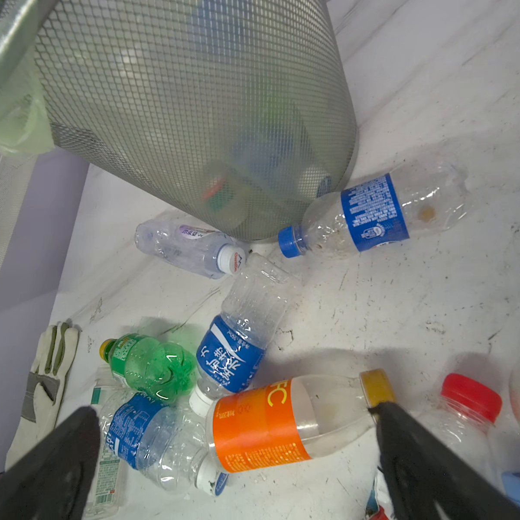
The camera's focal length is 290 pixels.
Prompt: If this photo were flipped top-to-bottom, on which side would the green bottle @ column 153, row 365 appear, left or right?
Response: left

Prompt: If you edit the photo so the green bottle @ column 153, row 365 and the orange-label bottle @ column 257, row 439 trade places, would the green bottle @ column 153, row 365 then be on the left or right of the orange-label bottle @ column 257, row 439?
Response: right

